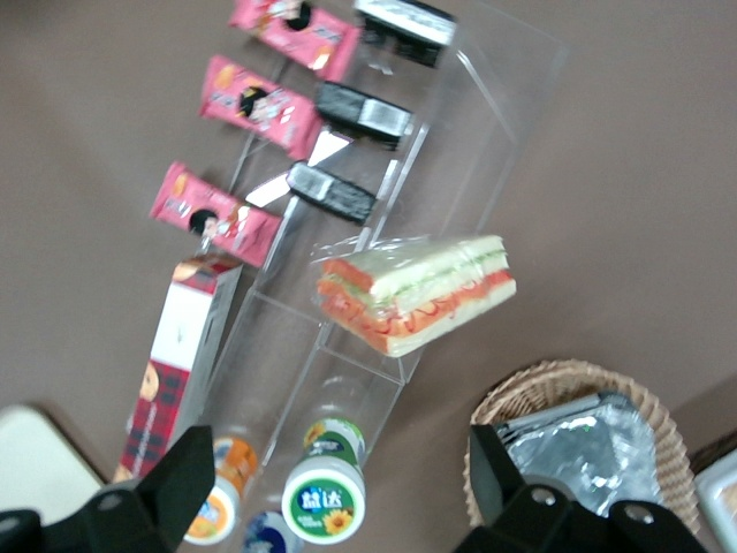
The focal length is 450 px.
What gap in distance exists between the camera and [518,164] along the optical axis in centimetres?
48.2

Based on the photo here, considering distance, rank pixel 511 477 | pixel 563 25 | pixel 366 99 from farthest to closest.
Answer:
1. pixel 563 25
2. pixel 366 99
3. pixel 511 477

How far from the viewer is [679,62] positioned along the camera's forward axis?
0.463m

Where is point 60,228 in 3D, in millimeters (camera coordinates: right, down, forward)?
(-357, -55, 501)

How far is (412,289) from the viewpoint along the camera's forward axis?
0.848 ft

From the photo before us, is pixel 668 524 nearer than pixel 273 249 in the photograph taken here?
Yes

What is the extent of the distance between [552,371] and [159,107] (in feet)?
1.693

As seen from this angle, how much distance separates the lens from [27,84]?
1.572ft

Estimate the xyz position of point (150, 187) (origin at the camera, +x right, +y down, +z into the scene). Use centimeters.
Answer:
(-25.0, -10.1, 49.3)

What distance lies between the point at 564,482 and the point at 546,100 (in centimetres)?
41.2

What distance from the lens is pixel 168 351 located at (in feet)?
1.318

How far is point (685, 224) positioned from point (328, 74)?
1.367 feet

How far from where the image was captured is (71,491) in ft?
1.785

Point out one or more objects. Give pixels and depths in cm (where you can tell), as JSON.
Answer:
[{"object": "cookie box", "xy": [173, 369], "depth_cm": 40.4}, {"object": "wicker basket", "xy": [518, 398]}, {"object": "sandwich", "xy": [415, 294], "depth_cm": 26.0}, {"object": "foil container", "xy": [592, 455], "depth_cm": 47.5}]

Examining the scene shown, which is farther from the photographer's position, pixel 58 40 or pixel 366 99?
pixel 58 40

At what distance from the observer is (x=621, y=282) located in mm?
498

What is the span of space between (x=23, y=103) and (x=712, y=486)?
889 mm

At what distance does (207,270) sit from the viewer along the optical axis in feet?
1.324
